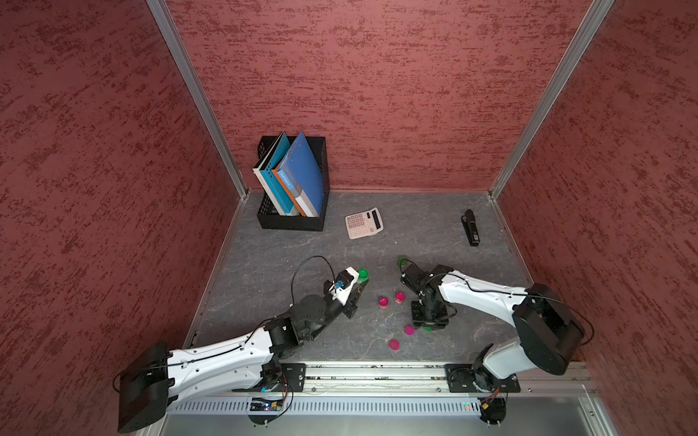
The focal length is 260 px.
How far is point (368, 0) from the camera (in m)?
0.712
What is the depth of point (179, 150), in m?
0.833
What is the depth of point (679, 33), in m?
0.555
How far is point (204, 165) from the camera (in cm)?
96.2
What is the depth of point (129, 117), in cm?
64.8
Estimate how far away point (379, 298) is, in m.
0.896
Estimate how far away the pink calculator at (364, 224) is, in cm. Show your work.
Edge pixels: (346, 228), (382, 219)
Actual size ≈ 15.2 cm
Size in pixels = √((382 − 346)² + (228 − 219)²) = 37 px
Distance from the camera = focal length × actual size / size in pixels = 260 × 15.2 / 37 = 106.8 cm
